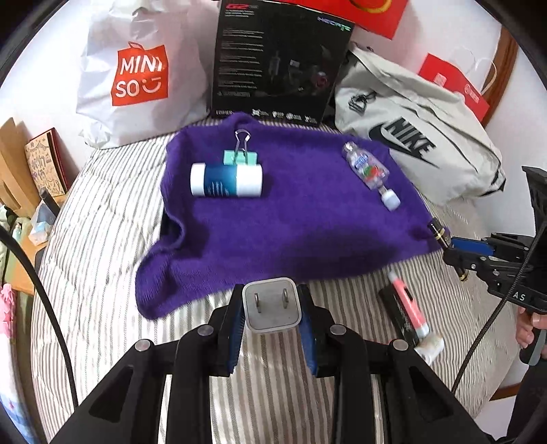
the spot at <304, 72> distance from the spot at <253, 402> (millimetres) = 433
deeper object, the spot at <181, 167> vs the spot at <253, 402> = spot at <181, 167>
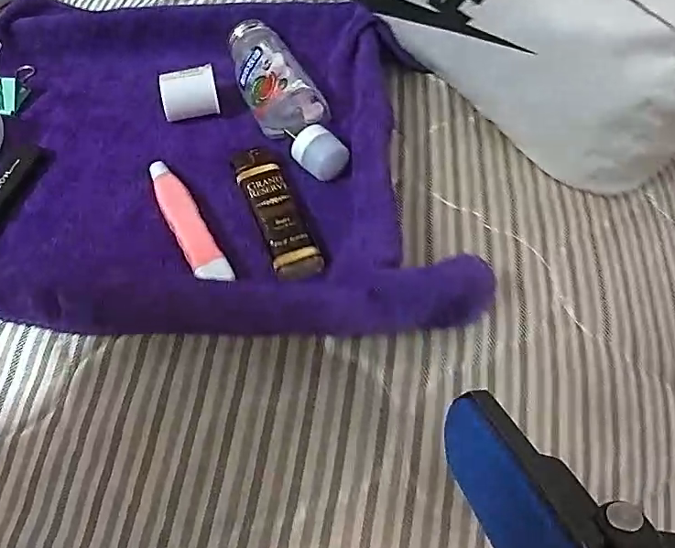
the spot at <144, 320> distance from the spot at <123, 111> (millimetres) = 153
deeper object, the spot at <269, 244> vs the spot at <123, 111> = spot at <123, 111>
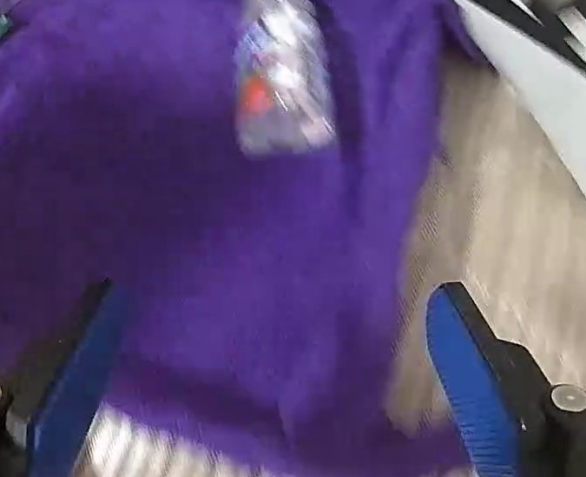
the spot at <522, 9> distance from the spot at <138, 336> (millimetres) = 192
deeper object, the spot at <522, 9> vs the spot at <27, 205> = spot at <27, 205>
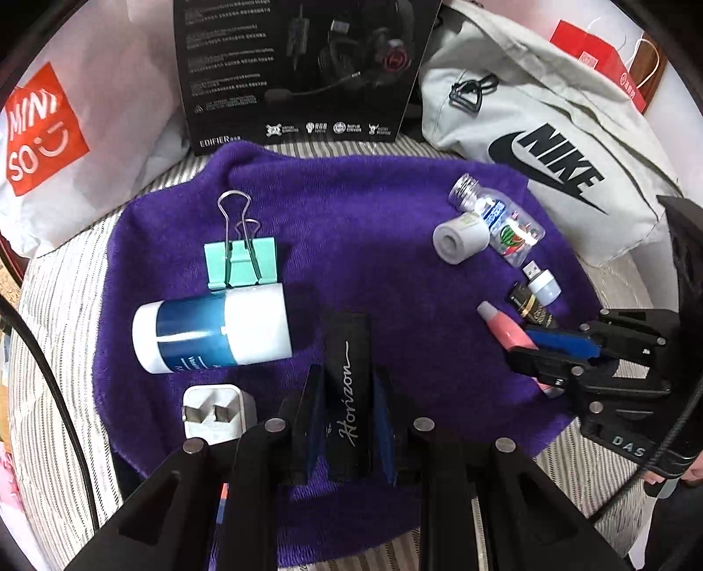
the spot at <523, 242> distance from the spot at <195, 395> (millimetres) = 223
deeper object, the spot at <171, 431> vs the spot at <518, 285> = spot at <518, 285>
